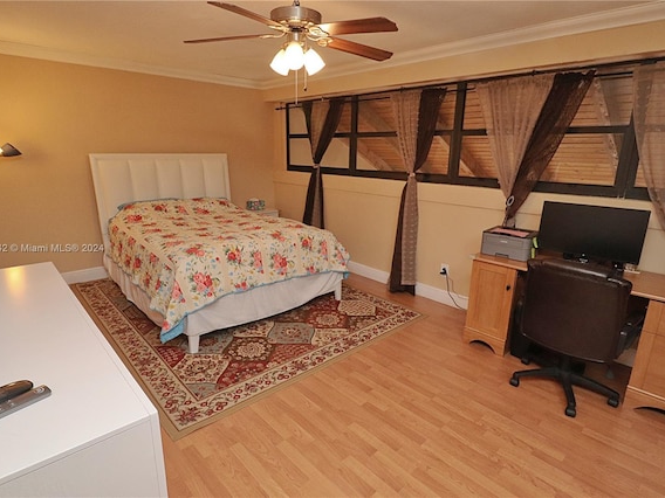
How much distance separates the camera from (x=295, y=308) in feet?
11.5

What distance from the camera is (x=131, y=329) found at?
3.09 meters

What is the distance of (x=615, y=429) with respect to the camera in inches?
84.2

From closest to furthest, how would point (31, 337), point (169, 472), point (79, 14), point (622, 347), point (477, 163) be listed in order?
point (31, 337) → point (169, 472) → point (622, 347) → point (79, 14) → point (477, 163)

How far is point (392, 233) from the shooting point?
4.20m

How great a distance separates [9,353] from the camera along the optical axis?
4.03 feet

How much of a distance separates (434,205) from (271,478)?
2840 millimetres

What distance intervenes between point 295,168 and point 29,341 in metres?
4.31

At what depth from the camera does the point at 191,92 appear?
4531mm

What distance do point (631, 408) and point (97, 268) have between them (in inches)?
193

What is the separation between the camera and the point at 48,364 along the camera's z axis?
117 centimetres

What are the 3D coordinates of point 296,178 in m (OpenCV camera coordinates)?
(-0.50, -1.00, 5.26)

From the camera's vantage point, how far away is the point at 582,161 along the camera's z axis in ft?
9.53

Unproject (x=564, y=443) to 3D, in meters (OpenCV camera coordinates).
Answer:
(1.24, 1.04, 2.02)

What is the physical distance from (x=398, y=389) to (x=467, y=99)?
2618mm

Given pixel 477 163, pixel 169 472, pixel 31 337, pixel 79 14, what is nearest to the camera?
pixel 31 337

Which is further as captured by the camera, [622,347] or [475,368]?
[475,368]

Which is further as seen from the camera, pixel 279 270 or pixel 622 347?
pixel 279 270

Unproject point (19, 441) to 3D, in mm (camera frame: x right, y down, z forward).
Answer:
(-744, 457, 883)

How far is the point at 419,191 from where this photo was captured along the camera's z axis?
3.85m

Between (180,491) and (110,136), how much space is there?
375cm

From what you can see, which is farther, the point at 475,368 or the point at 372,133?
the point at 372,133

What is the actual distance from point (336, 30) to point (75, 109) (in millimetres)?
3328
